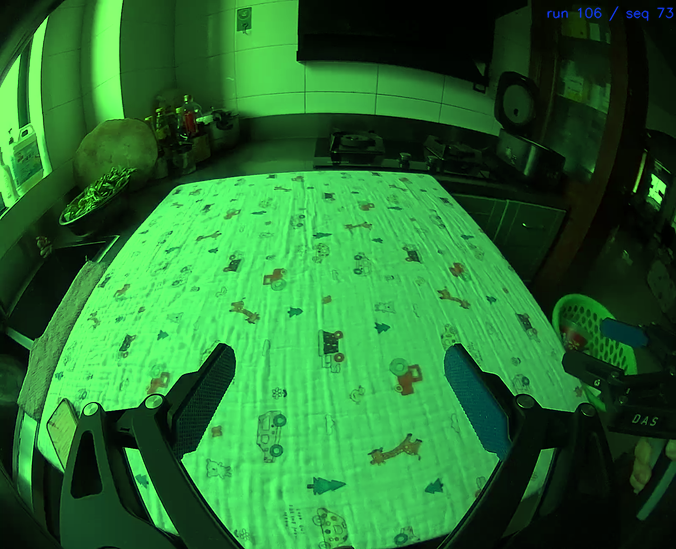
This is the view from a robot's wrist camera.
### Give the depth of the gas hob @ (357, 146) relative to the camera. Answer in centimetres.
91.2 cm.

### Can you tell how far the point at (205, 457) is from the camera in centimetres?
18.1 cm.

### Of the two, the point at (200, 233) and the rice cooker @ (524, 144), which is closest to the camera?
The point at (200, 233).

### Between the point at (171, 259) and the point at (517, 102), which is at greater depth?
The point at (517, 102).

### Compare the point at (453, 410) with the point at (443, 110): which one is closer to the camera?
The point at (453, 410).

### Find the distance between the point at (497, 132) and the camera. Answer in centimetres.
109.3 cm.

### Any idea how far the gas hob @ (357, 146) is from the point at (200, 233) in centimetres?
69.6 cm.

